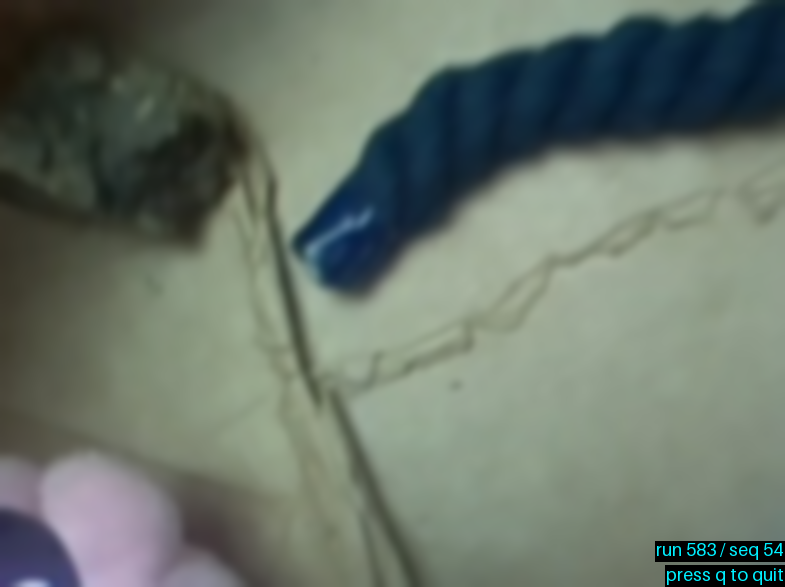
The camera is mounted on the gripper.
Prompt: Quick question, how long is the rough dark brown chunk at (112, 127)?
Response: 0.038 m.

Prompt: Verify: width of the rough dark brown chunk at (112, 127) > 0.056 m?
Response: No.

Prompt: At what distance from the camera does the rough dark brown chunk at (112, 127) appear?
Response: 0.150 m.

